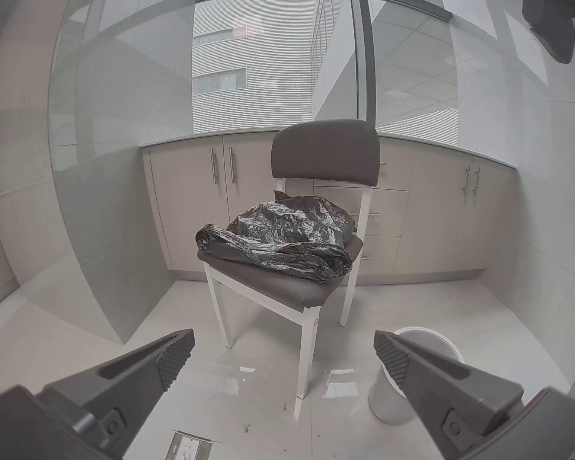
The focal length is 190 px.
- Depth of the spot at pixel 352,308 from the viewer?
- Roughly 88.8 centimetres from the viewpoint.
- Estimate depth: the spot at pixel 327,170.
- The spot at pixel 327,170 sits about 61.1 centimetres away.
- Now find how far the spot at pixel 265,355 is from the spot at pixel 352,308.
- Around 48.1 centimetres.
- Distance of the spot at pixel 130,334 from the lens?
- Roughly 63.3 centimetres.
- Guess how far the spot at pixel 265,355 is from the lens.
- Close to 64.6 centimetres.
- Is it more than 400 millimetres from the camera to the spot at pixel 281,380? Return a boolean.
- True
